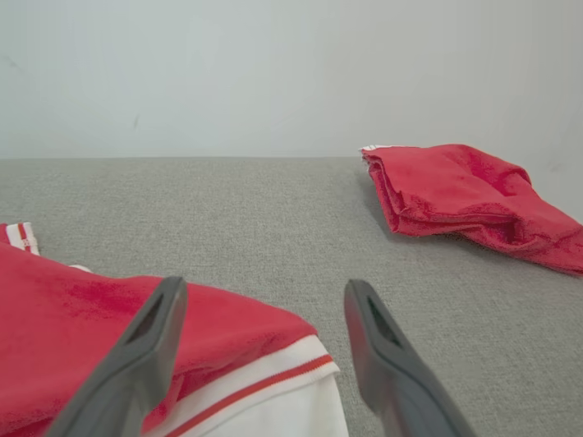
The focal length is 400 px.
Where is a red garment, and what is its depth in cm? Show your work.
Position in the image: (452, 190)
Edges: (370, 174), (580, 224)
Size in pixels = sqrt((580 - 370)**2 + (224 - 174)**2) = 216 px
True size ~ 15.5 cm
Depth = focal length * true size / size in pixels = 400 * 15.5 / 216 = 28.7 cm
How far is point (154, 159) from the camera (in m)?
0.438
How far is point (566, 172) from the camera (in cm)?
73.7
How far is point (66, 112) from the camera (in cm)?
59.7
